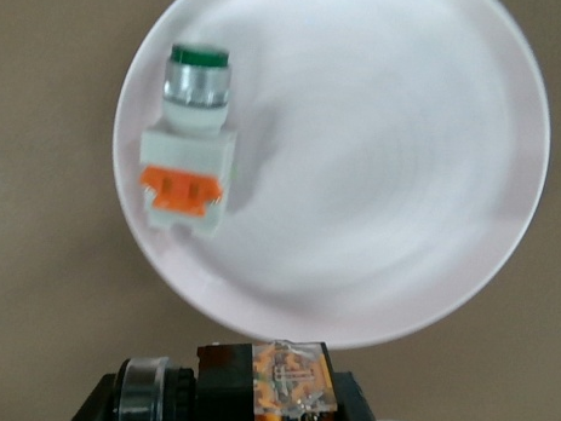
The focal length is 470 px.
Q1. Q: distance between the surface at (291,249) and the orange switch at (233,416)?
Options: 5.6 cm | 12.0 cm
A1. 12.0 cm

Q2. distance camera the orange switch at (233,416)
Options: 26.0 cm | 12.7 cm
A2. 12.7 cm

Q3. Which is at a greater distance from the camera, the surface at (112,307) or the surface at (185,219)?
Options: the surface at (112,307) | the surface at (185,219)
A3. the surface at (112,307)

Q4. The surface at (207,139) and the surface at (291,249): which one is nearer to the camera?
Options: the surface at (207,139) | the surface at (291,249)
A4. the surface at (207,139)

Q5. Quick check: how far is the surface at (207,139) from the surface at (556,173)?
Options: 31.7 cm | 64.2 cm | 130.2 cm | 15.6 cm
A5. 15.6 cm

Q6. From the camera's viewpoint, is the surface at (504,22) closer in than the surface at (384,154)?
Options: No | Yes
A6. Yes

